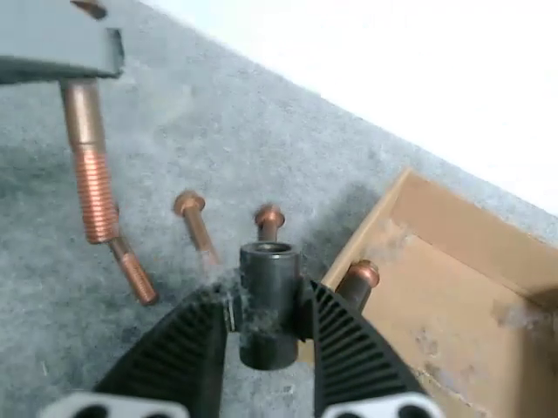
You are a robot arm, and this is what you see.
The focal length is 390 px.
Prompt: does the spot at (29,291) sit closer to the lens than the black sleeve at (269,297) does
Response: No.

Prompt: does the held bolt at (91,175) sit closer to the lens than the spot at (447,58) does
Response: Yes.

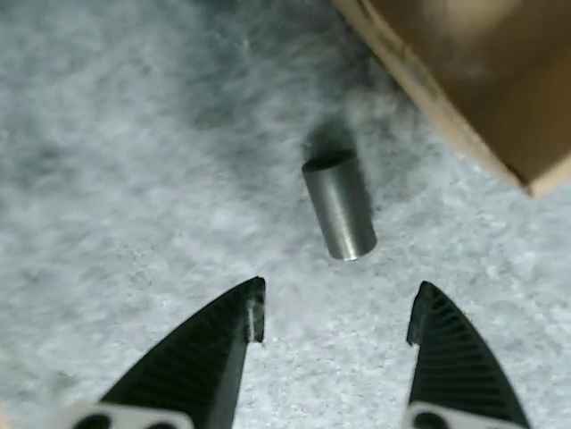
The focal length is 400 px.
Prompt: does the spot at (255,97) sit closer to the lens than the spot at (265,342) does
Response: Yes.

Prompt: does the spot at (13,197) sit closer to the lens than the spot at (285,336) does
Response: Yes.

